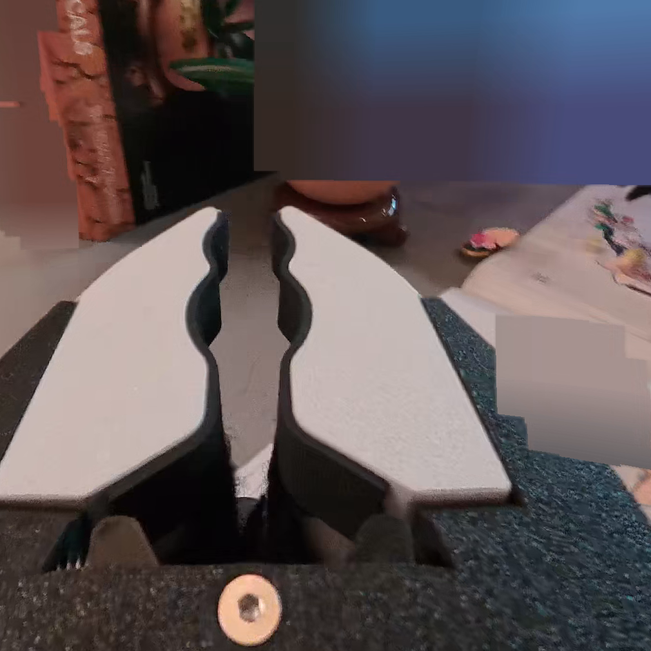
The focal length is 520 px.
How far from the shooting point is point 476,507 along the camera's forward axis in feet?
0.230

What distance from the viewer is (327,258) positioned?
106mm

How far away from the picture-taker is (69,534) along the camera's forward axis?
6.1 cm

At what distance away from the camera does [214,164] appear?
1.139ft

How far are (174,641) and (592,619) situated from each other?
0.136 feet

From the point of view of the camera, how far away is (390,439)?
75 mm

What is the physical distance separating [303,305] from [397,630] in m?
0.053

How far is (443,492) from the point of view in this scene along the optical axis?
0.070 metres

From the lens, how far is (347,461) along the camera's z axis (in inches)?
2.81

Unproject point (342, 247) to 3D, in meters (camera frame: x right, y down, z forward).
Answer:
(0.003, -0.018, 0.109)

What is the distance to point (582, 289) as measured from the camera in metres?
0.306

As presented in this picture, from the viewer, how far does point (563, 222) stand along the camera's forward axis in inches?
14.26

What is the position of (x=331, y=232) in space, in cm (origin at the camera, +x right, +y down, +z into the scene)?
(0.0, -2.2, 11.4)

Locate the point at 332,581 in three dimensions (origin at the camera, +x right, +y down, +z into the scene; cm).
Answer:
(0.0, 2.4, 5.7)
